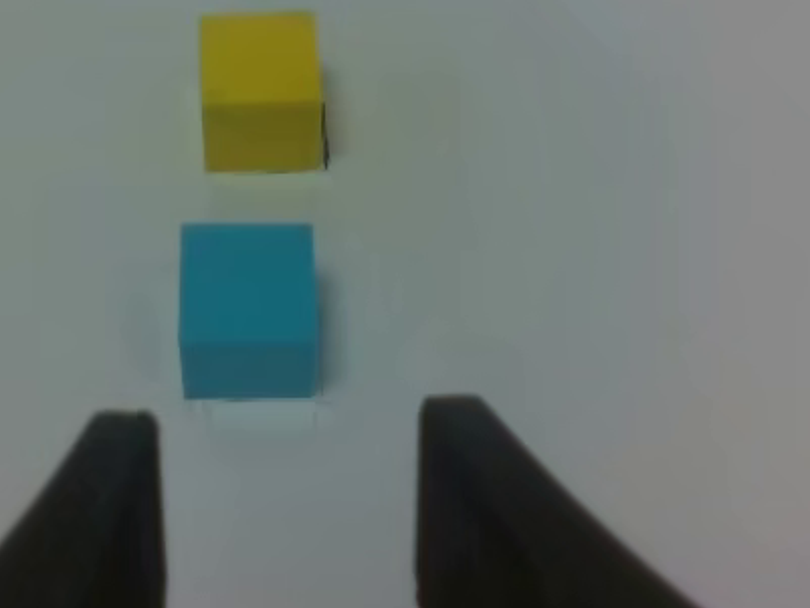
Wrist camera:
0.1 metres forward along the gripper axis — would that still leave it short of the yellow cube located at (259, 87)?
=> yes
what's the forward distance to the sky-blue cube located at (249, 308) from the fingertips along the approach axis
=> 0.219 metres along the approach axis.
